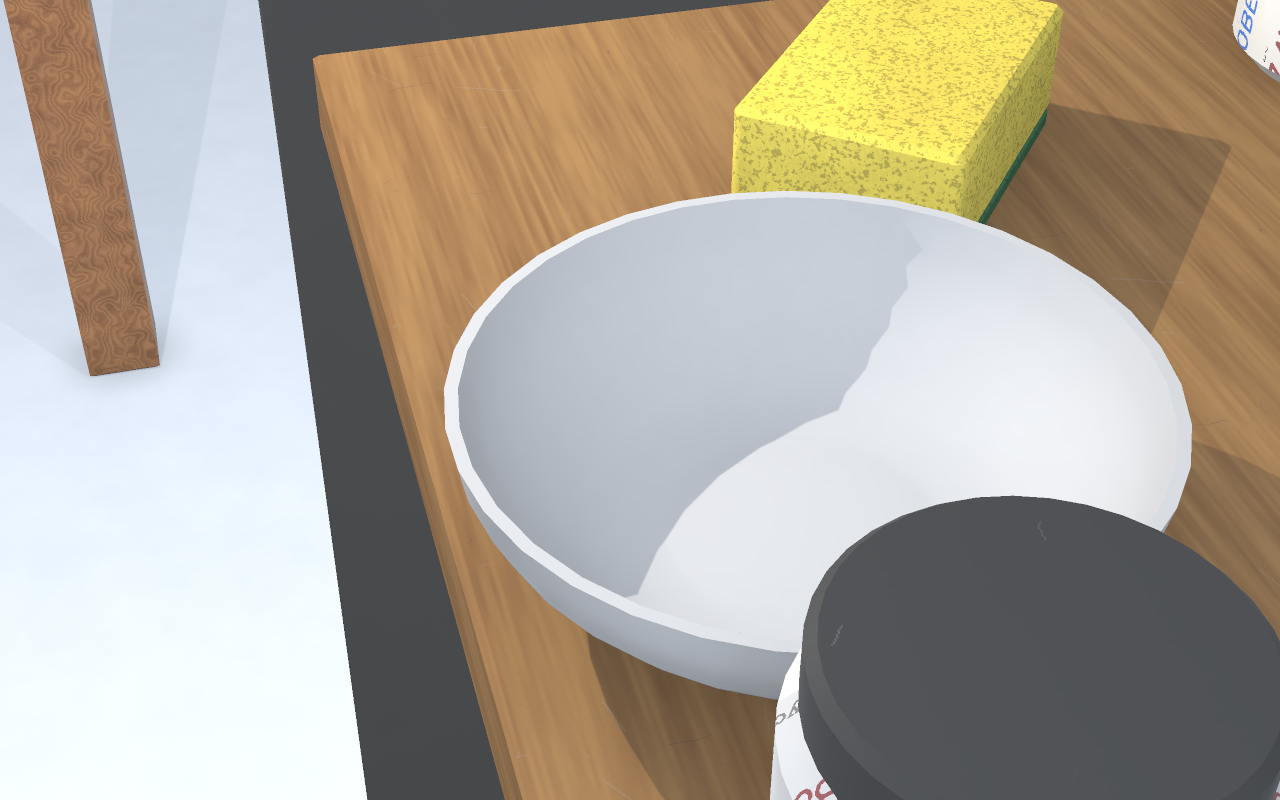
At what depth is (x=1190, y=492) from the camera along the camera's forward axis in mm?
436

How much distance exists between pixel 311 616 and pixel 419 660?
50.5 centimetres

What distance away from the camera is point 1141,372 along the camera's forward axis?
0.407 meters

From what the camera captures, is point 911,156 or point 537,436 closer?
point 537,436

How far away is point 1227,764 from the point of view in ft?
0.801

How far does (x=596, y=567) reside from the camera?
0.402 meters

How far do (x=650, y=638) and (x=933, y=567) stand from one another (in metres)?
0.083

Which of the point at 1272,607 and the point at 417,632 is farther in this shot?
the point at 417,632

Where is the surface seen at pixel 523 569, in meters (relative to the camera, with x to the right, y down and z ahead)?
(-0.023, 0.033, 0.359)

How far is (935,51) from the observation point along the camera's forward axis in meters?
0.524

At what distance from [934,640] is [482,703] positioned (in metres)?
0.171

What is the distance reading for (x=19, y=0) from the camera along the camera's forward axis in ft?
4.635

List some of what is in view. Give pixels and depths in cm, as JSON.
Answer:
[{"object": "sponge", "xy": [903, 103], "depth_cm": 50.0}]

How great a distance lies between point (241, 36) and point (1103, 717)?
6.690 ft

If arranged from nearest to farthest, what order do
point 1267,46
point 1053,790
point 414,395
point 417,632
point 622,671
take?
1. point 1053,790
2. point 622,671
3. point 414,395
4. point 1267,46
5. point 417,632

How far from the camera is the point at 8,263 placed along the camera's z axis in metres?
1.783

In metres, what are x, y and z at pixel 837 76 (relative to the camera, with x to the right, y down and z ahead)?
(0.055, -0.091, 0.512)

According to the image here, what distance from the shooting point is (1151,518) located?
37.4cm
